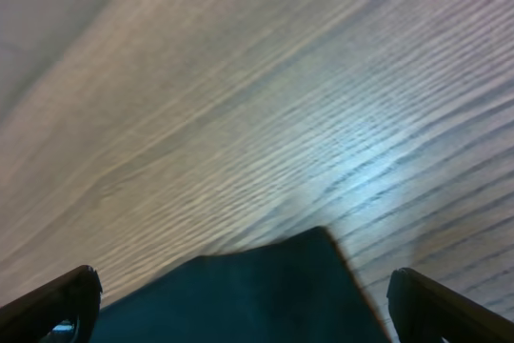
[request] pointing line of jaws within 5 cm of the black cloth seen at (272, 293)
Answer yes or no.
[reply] no
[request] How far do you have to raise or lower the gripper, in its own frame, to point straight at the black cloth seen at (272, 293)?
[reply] down: 8.6 cm
